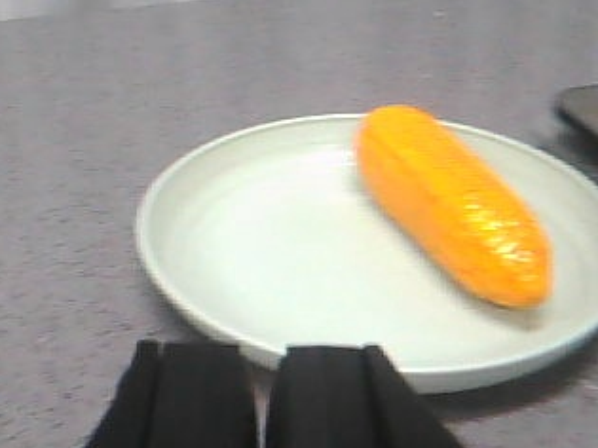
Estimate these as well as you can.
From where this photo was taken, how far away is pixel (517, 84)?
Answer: Around 0.576 m
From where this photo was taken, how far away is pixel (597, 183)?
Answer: Around 0.425 m
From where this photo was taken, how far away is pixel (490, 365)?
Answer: Around 0.301 m
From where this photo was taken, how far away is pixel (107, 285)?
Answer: Around 0.390 m
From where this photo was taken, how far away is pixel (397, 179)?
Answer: Around 0.395 m
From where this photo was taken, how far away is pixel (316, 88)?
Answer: Around 0.572 m
